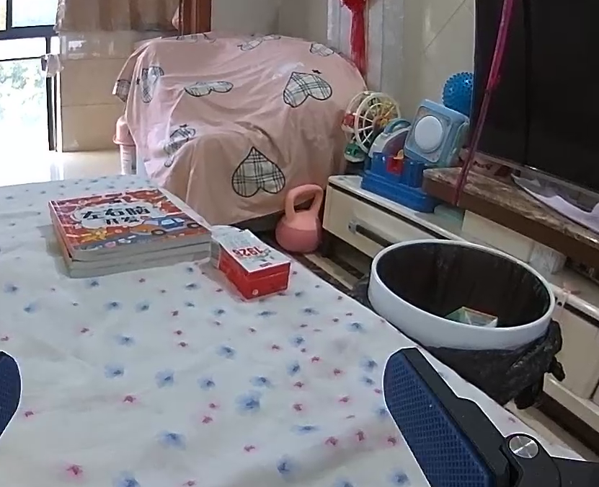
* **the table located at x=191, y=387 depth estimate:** 1 foot
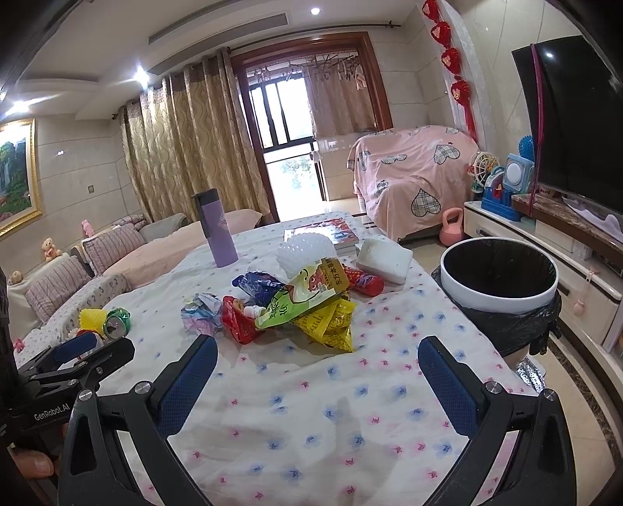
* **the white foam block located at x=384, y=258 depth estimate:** 1 foot
